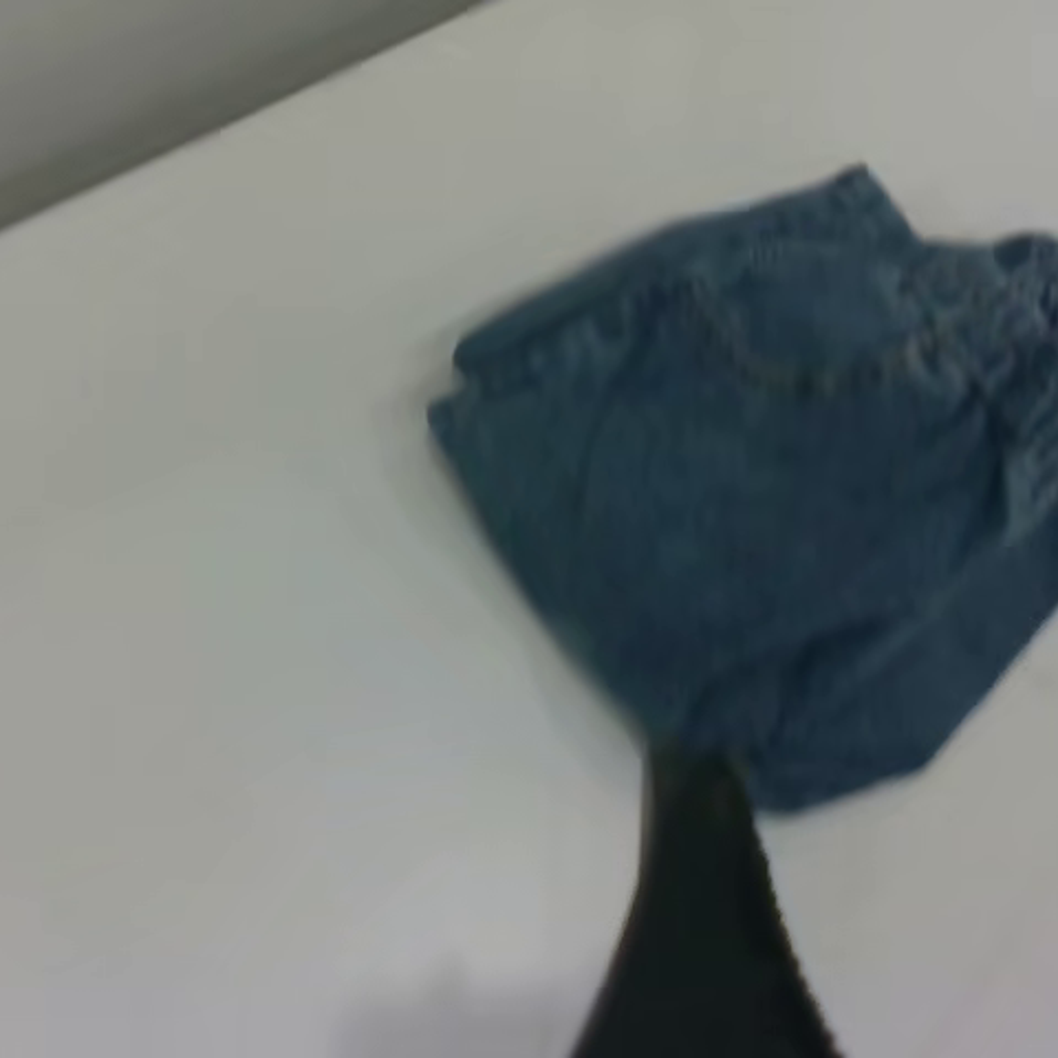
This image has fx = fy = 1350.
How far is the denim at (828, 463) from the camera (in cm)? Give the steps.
Actual span ≈ 25.3 cm
Edge pixels: (683, 225), (975, 703)
Apparent span = √((975 - 683)² + (703 - 225)²) = 560 px
Distance = focal length · actual span / apparent span = 1350 · 25.3 / 560 = 61.0 cm
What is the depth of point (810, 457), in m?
0.57
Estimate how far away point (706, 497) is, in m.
0.57
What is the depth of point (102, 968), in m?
0.55
